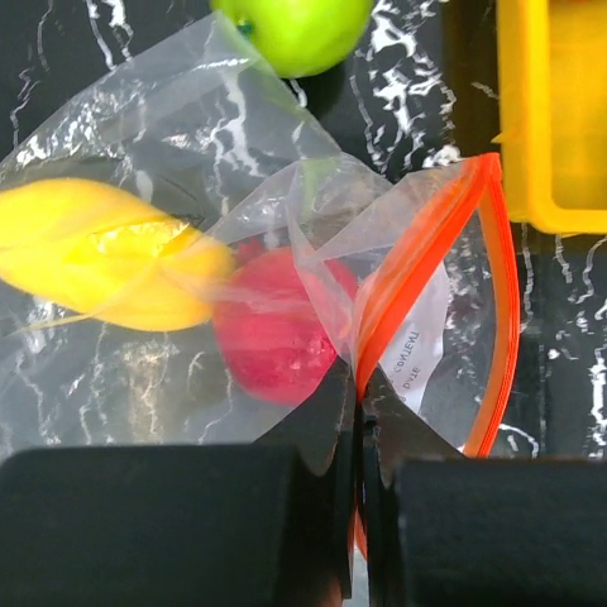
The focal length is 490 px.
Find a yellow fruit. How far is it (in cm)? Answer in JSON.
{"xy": [80, 243], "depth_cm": 24.4}
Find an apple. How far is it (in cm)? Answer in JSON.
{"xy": [305, 37], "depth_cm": 24.2}
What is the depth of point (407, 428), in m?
0.094
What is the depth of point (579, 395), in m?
0.332
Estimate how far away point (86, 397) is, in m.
0.271
